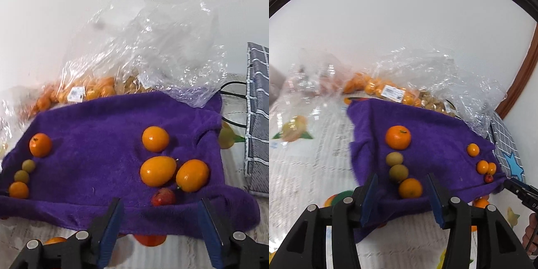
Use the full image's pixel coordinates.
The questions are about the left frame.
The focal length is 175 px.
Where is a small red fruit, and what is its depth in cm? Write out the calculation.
Location: (163, 197)
Edges: (151, 198), (175, 195)
Span in the image = √((175 - 151)² + (198 - 195)²) = 24 px
Physical span ≈ 2.3 cm
Depth = focal length · physical span / span in the image = 175 · 2.3 / 24 = 16.8 cm
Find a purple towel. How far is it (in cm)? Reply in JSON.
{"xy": [101, 135], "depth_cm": 26.8}
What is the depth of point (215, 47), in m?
0.210
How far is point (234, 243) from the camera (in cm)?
7.0
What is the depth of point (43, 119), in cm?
29.7
